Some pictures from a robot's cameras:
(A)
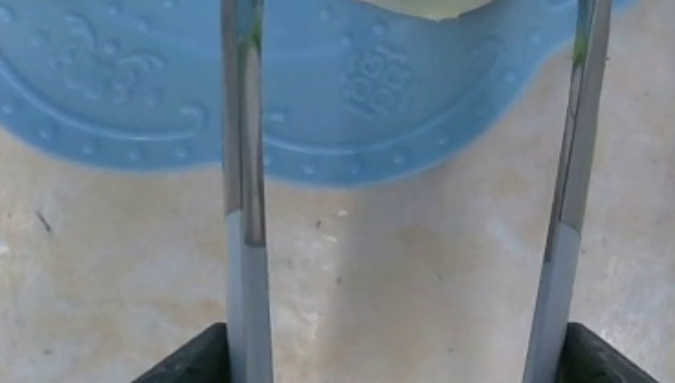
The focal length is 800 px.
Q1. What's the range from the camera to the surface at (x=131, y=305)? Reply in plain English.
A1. It's roughly 0.25 m from the lens.

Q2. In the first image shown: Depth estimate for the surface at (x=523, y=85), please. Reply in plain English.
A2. The depth is 0.21 m.

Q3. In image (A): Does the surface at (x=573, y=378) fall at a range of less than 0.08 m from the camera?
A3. No.

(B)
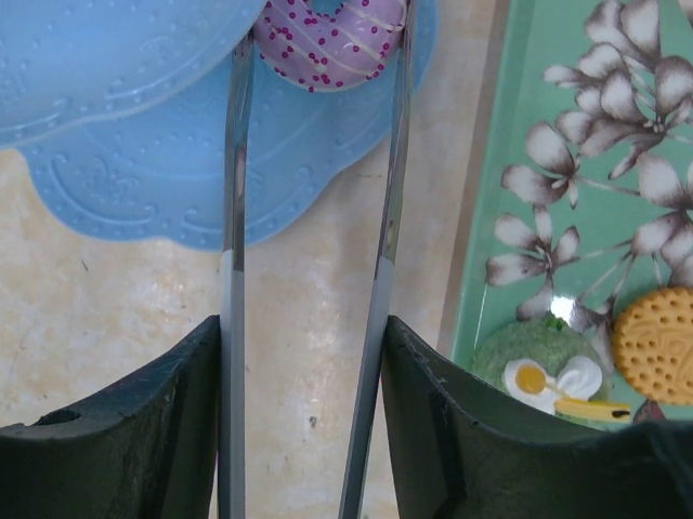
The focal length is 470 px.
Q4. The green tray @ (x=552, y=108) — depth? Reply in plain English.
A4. I'd say 0.21 m.

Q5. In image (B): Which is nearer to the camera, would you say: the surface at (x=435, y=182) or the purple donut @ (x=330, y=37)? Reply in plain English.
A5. Should be the purple donut @ (x=330, y=37).

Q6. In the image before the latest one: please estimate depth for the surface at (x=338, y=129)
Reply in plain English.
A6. 0.22 m from the camera.

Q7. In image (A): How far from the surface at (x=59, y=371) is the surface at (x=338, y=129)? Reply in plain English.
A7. approx 0.11 m

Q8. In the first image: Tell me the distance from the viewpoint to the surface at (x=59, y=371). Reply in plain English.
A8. Roughly 0.25 m.

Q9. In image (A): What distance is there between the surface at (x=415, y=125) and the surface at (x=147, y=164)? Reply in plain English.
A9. About 0.07 m apart.

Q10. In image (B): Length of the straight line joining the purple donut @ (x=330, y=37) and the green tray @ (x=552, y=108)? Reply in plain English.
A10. Straight line: 0.11 m.

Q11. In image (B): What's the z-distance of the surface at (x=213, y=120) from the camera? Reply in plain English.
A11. That's 0.24 m.

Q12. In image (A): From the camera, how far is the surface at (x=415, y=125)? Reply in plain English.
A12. That's 0.22 m.

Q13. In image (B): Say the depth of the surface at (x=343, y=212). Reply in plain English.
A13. Somewhere near 0.23 m.

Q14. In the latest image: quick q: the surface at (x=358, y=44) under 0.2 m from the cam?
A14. Yes.

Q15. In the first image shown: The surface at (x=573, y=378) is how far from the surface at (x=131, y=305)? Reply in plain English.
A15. Just about 0.16 m.

